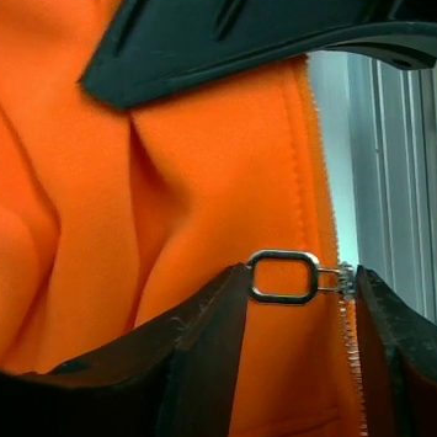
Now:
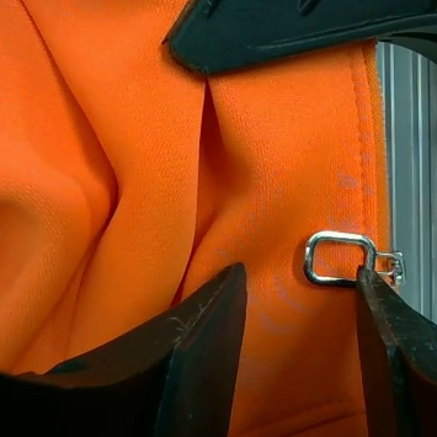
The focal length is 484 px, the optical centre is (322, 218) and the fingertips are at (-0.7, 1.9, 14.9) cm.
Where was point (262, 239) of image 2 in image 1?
[208, 260]
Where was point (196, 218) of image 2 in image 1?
[138, 247]
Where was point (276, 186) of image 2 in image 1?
[213, 209]
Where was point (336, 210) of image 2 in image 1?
[275, 228]
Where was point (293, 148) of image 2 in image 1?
[226, 172]
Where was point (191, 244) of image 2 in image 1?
[137, 272]
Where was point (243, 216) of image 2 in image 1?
[186, 240]
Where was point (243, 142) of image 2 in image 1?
[174, 170]
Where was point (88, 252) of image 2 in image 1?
[42, 284]
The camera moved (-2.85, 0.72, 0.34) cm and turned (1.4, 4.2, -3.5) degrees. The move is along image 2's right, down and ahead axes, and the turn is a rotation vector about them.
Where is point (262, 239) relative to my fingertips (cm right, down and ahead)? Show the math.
In image 1: (208, 260)
Lens distortion: small
Corrected for the turn = (208, 260) rotated by (-1.4, -4.2, 3.5) degrees = (167, 265)
Shift in x = 167 − 262 = -95 px
Pixels from centre = 167 − 322 = -155 px
Depth = (focal length × move right − pixels from centre × move ahead) / shift = (484 × (-2.85) − (-155) × 0.34) / (-95) = (-1379.4 − (-52.7)) / (-95) = -1326.7 / (-95) = 14.0 cm
Right of the camera = (x − centre x) × depth / focal length = (262 − 322) × 14.0 / 484 = -1.7 cm
Down from the camera = (y − centre y) × depth / focal length = (239 − 218) × 14.0 / 484 = 0.6 cm
Offset = (right, down, depth) − fingertips = (-1.7, 0.6, 14.0) − (-0.7, 1.9, 14.9) = (-1.0, -1.3, -0.9) cm
Would closing now pinch that exact spot? maybe
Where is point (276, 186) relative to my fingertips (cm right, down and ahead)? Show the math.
In image 1: (213, 209)
Lens distortion: small
Corrected for the turn = (213, 209) rotated by (-1.4, -4.2, 3.5) degrees = (175, 213)
Shift in x = 175 − 276 = -101 px
Pixels from centre = 175 − 322 = -147 px
Depth = (focal length × move right − pixels from centre × move ahead) / shift = (484 × (-2.85) − (-147) × 0.34) / (-101) = (-1379.4 − (-49.98)) / (-101) = -1329.42 / (-101) = 13.2 cm
Right of the camera = (x − centre x) × depth / focal length = (276 − 322) × 13.2 / 484 = -1.3 cm
Down from the camera = (y − centre y) × depth / focal length = (186 − 218) × 13.2 / 484 = -0.9 cm
Offset = (right, down, depth) − fingertips = (-1.3, -0.9, 13.2) − (-0.7, 1.9, 14.9) = (-0.6, -2.8, -1.7) cm
Would closing now pinch that exact spot? no
